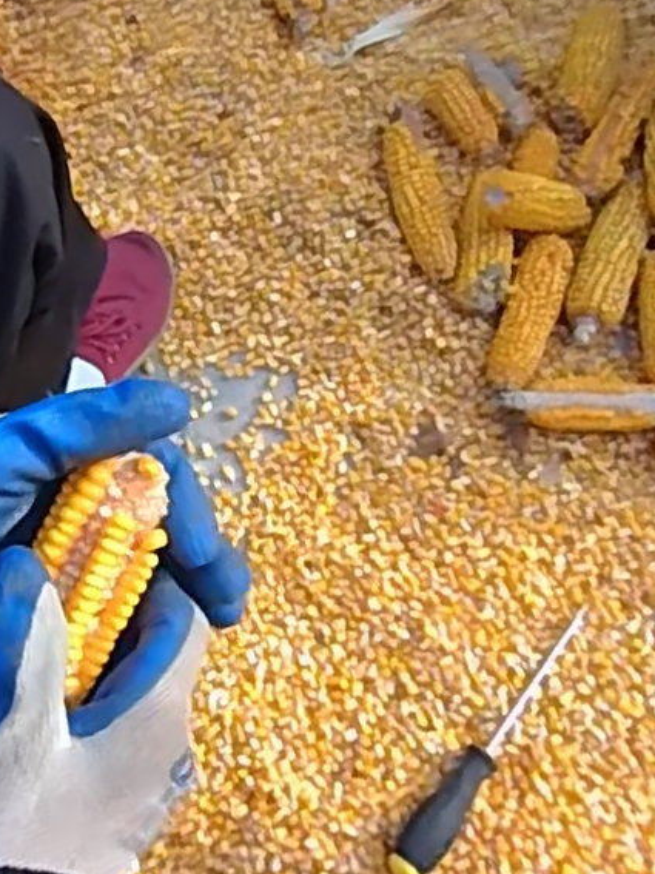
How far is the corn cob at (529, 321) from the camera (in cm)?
87.5
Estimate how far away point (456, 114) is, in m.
0.898
